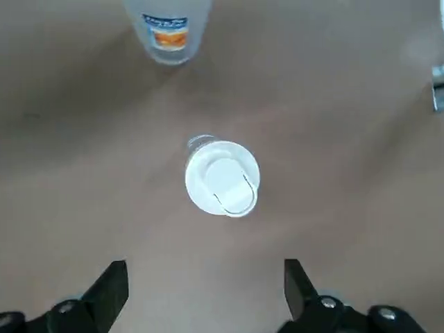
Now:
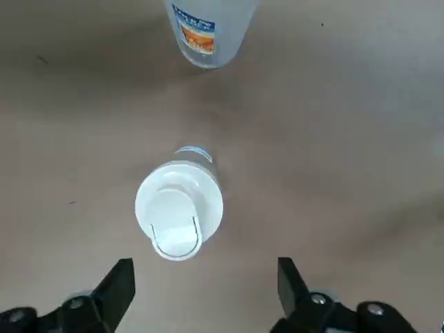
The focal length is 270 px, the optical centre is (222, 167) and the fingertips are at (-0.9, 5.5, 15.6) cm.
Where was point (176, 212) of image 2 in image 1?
[229, 175]
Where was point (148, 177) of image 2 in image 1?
[189, 164]
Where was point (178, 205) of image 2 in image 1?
[228, 170]
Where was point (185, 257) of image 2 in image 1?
[246, 211]
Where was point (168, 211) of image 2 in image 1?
[222, 177]
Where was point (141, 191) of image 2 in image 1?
[189, 176]
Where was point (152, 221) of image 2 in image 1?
[213, 191]
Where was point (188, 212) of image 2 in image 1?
[238, 172]
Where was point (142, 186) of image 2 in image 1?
[188, 172]
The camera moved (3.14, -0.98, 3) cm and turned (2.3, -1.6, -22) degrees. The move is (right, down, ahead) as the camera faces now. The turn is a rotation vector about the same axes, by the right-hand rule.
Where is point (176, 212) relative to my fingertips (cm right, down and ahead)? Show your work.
In image 1: (229, 175)
Lens distortion: small
Without the rotation = (229, 175) rotated by (-2.3, 1.6, 22) degrees = (231, 189)
Shift in x = 231 - 176 = 55 px
Pixels from centre = 231 - 222 = 9 px
Depth = (focal length * move right - pixels from centre * move ahead) / shift = (270 * 3.14 - 9 * 3) / 55 = (847.8 - 27) / 55 = 820.8 / 55 = 14.9 cm
Right of the camera = (x - centre x) * depth / focal length = (176 - 222) * 14.9 / 270 = -2.5 cm
Down from the camera = (y - centre y) * depth / focal length = (212 - 167) * 14.9 / 270 = 2.5 cm
Offset = (right, down, depth) - fingertips = (-2.5, 2.5, 14.9) - (-0.9, 5.5, 15.6) = (-1.6, -3.0, -0.7) cm
Between the fingers? no
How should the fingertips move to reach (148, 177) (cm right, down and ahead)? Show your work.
In image 1: (189, 164)
Lens distortion: small
Without the rotation = (189, 164) rotated by (-2.3, 1.6, 22) degrees = (198, 164)
Shift in x = 198 - 148 = 50 px
Pixels from centre = 198 - 222 = -24 px
Depth = (focal length * move right - pixels from centre * move ahead) / shift = (270 * 3.14 - (-24) * 3) / 50 = (847.8 - (-72)) / 50 = 919.8 / 50 = 18.4 cm
Right of the camera = (x - centre x) * depth / focal length = (148 - 222) * 18.4 / 270 = -5.0 cm
Down from the camera = (y - centre y) * depth / focal length = (177 - 167) * 18.4 / 270 = 0.7 cm
Offset = (right, down, depth) - fingertips = (-5.0, 0.7, 18.4) - (-0.9, 5.5, 15.6) = (-4.1, -4.8, 2.8) cm
Between the fingers? no
